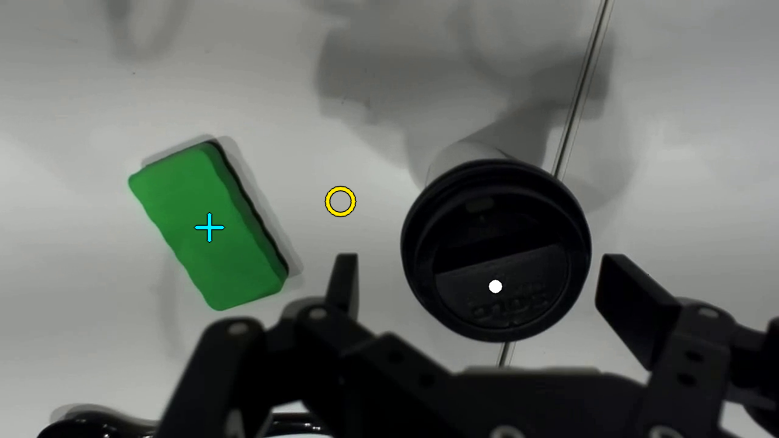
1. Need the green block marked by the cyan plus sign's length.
~10.4 cm
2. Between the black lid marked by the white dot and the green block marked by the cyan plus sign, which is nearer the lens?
The black lid
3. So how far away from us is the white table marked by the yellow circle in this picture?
~28.5 cm
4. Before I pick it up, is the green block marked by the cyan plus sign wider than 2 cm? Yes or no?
Yes
